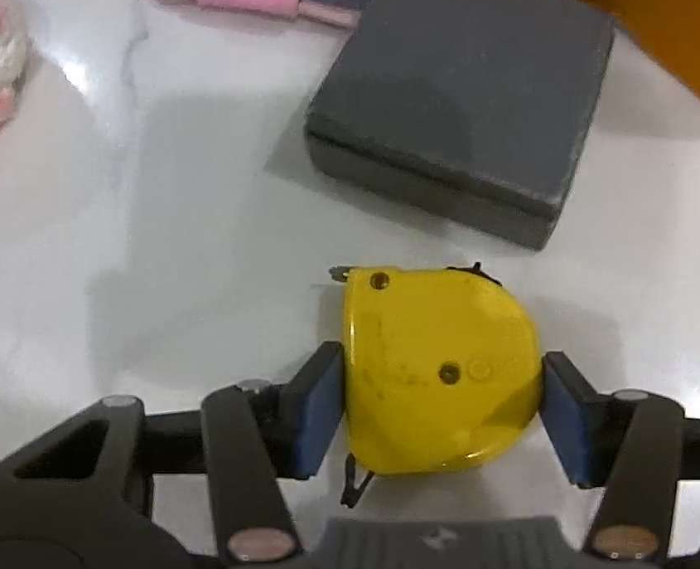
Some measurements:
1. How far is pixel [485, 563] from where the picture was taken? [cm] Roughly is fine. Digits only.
5
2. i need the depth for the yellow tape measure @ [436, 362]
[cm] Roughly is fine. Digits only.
13
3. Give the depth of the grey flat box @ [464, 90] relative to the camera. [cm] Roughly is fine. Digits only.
16
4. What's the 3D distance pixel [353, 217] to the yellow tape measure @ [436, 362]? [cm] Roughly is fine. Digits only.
7
